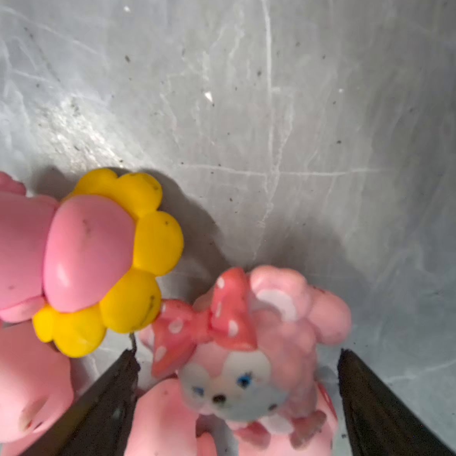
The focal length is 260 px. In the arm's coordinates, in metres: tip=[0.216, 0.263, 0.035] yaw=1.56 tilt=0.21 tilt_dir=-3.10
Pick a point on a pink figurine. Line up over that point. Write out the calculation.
Pink figurine: at (7, 381)
Spot straight below the gripper: (234, 365)
Offset right in the image ≈ -0.085 m
Offset up in the image ≈ -0.008 m
Image right, in the arm's axes = (cos(yaw), sin(yaw)) = (cos(1.56), sin(1.56)) = (0.011, 1.000)
Image up, in the arm's axes = (-sin(yaw), cos(yaw)) = (-1.000, 0.011)
Move = offset right × image right + offset up × image up = -0.085 × (0.011, 1.000) + (-0.008) × (-1.000, 0.011) = (0.007, -0.085) m
Goal = tip + move = (0.216, 0.263) + (0.007, -0.085) = (0.223, 0.178) m
Length of the move = √(0.007² + (-0.085)²) = 0.085 m
Lined up already (within 0.02 m)? 0.085 ≥ 0.02, so no
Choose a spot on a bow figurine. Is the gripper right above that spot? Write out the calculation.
Bow figurine: at (182, 327)
Spot straight below the gripper: (234, 365)
Offset right in the image ≈ -0.014 m
Offset up in the image ≈ 0.024 m
Image right, in the arm's axes = (cos(yaw), sin(yaw)) = (cos(1.56), sin(1.56)) = (0.011, 1.000)
Image up, in the arm's axes = (-sin(yaw), cos(yaw)) = (-1.000, 0.011)
Move = offset right × image right + offset up × image up = -0.014 × (0.011, 1.000) + 0.024 × (-1.000, 0.011) = (-0.024, -0.014) m
Goal = tip + move = (0.216, 0.263) + (-0.024, -0.014) = (0.192, 0.249) m
Length of the move = √((-0.024)² + (-0.014)²) = 0.028 m
Lined up (within 0.02 m)? 0.028 ≥ 0.02, so no
